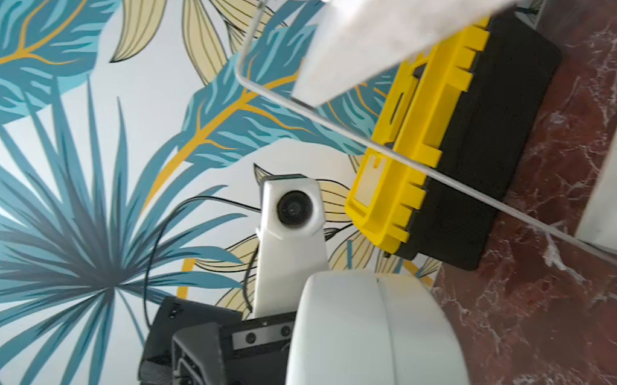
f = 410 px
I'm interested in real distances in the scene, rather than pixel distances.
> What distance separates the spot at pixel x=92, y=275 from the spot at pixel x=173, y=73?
30.6 centimetres
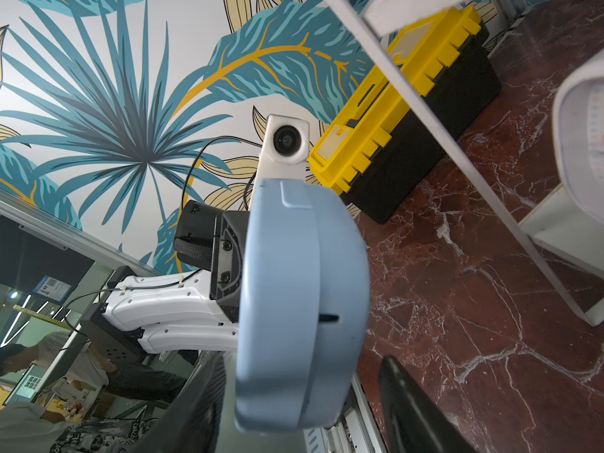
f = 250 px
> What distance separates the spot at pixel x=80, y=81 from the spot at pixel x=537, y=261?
73.9 centimetres
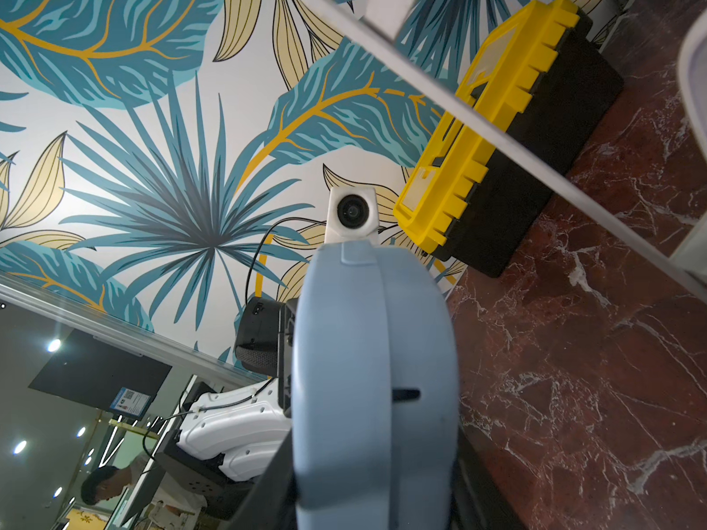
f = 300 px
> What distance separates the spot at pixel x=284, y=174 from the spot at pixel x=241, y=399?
37.9 centimetres
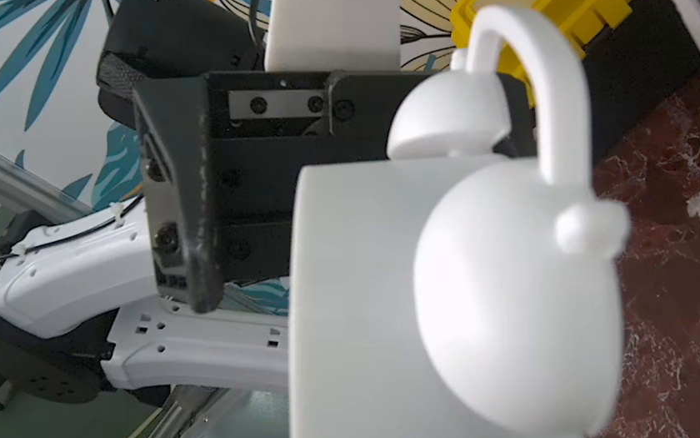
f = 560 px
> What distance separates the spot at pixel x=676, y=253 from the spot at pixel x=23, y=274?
51.0 centimetres
